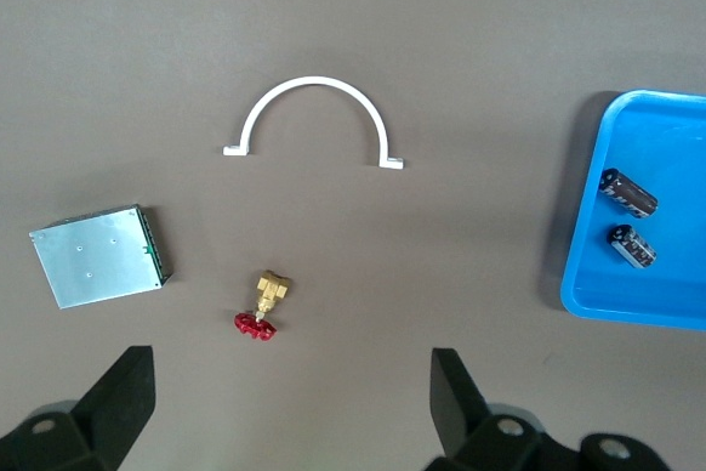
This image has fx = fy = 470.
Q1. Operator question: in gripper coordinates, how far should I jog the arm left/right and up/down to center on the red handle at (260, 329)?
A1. left: 0.064 m / down: 0.131 m

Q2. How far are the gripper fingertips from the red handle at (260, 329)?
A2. 0.411 m

